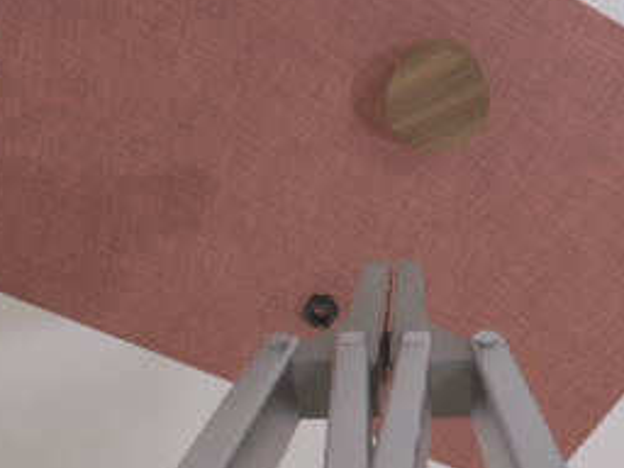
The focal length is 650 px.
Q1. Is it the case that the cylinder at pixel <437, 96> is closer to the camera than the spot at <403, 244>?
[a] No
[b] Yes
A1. [b]

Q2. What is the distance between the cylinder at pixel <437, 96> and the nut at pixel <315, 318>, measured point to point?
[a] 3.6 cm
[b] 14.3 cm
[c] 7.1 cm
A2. [b]

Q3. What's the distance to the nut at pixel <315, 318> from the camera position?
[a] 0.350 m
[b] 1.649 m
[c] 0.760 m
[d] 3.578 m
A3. [a]

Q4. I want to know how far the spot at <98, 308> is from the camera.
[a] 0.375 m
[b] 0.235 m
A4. [a]

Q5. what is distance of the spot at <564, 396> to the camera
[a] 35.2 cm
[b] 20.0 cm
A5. [a]

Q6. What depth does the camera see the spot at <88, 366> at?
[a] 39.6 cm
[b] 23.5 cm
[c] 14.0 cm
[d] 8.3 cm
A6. [a]

